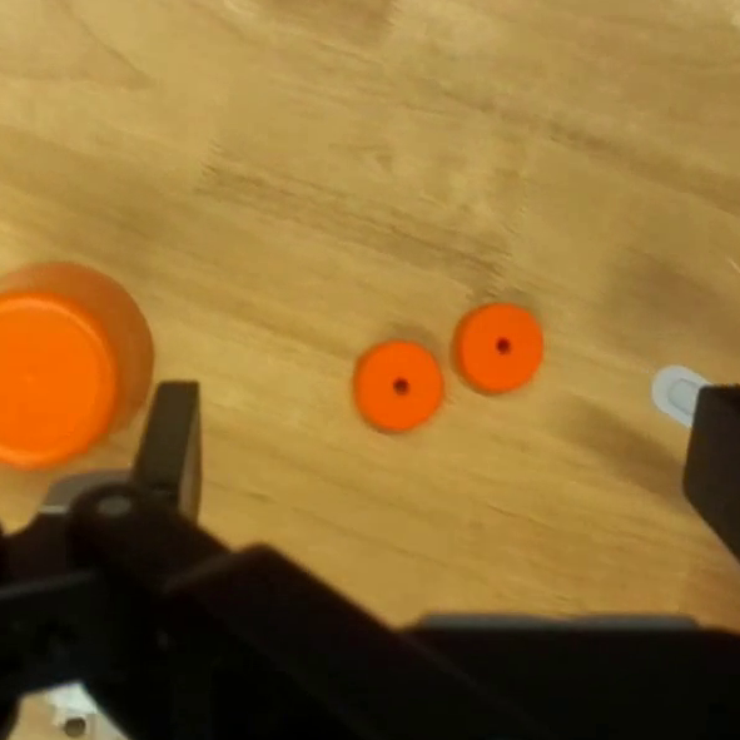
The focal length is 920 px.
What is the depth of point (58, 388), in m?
0.290
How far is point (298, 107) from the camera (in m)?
0.380
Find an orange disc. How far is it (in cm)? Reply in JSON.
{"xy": [398, 386], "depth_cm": 38.5}
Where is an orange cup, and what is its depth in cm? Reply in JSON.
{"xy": [48, 354], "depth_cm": 28.9}
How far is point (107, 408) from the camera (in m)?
0.294
